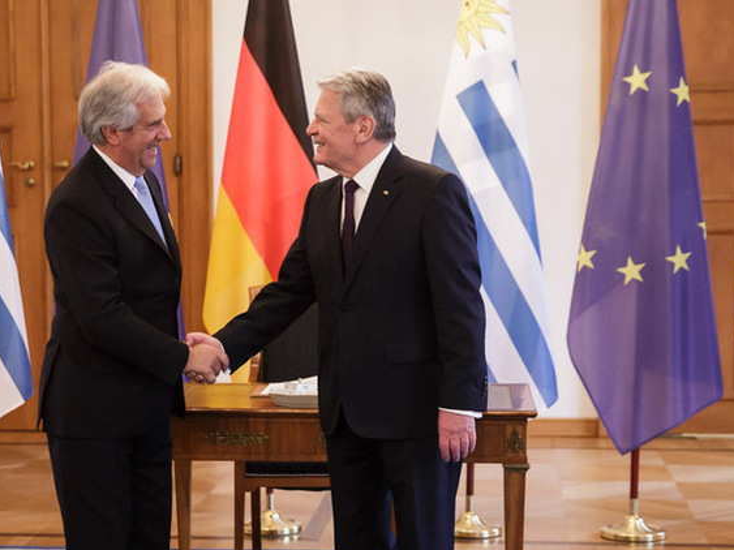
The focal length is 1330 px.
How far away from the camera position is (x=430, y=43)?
701 cm

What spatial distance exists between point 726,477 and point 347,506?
326cm

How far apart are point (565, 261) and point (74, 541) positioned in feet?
14.0

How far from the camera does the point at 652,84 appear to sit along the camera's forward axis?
16.5ft

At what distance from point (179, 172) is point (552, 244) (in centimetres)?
200

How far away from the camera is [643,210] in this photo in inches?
196

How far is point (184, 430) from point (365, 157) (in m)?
1.02

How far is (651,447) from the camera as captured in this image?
268 inches

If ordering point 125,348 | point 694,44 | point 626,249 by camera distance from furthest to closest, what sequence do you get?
point 694,44
point 626,249
point 125,348

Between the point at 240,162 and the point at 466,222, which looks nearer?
the point at 466,222

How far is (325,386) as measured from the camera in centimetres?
327

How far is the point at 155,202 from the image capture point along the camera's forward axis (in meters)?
3.36

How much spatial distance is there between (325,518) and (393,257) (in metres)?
2.37

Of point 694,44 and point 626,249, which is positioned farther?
point 694,44

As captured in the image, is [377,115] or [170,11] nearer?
[377,115]

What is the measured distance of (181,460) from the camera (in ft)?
12.5

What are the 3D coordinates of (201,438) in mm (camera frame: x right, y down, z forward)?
(-465, 459, 3721)

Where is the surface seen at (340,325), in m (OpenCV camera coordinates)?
(-0.06, 0.12, 3.19)

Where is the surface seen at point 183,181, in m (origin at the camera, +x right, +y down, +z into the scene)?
(-0.98, -0.49, 7.08)

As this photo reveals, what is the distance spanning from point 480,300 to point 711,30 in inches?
168

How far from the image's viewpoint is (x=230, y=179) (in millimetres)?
5668

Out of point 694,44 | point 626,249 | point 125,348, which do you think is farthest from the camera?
point 694,44

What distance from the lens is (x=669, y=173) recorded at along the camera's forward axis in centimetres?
495
